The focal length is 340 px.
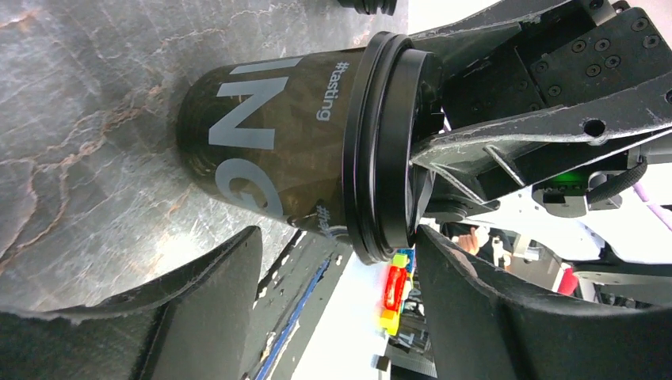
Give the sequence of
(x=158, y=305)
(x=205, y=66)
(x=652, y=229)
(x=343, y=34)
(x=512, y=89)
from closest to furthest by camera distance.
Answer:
(x=158, y=305) < (x=205, y=66) < (x=512, y=89) < (x=343, y=34) < (x=652, y=229)

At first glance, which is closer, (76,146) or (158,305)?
(158,305)

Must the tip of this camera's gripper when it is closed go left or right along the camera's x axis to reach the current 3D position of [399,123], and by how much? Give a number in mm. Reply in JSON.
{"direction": "right", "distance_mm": 20}

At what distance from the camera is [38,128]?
0.103 meters

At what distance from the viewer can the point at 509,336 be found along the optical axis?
6.5cm

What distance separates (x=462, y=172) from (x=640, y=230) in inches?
12.71

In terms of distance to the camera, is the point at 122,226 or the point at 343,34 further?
the point at 343,34

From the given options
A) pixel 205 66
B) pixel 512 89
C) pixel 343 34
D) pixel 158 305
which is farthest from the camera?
pixel 343 34

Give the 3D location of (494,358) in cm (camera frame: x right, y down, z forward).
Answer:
(3.2, 3.5, 7.1)

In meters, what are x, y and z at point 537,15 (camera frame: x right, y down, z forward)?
(0.097, -0.087, 0.167)

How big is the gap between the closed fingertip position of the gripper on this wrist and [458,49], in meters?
0.112

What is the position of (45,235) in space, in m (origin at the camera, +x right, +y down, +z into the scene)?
(-0.095, 0.014, 0.108)

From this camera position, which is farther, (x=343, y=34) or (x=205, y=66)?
(x=343, y=34)

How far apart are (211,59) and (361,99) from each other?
9.7 cm

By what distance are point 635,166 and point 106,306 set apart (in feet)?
1.096

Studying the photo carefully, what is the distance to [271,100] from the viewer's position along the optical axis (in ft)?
0.413

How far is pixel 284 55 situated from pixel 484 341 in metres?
0.207

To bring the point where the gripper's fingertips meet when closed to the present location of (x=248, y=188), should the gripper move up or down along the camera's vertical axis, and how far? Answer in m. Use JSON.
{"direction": "up", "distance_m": 0.019}

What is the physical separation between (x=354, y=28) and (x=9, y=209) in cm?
31.5

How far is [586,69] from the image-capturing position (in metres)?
0.174

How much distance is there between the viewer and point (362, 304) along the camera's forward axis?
535mm

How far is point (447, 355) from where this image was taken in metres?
0.103

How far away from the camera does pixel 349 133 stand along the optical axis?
10.7cm

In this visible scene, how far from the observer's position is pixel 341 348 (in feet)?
1.468

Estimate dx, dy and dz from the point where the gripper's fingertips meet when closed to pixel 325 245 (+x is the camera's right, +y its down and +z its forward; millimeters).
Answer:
(-14, 35, 193)

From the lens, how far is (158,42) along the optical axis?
5.40 inches

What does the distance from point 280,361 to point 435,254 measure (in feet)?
0.708
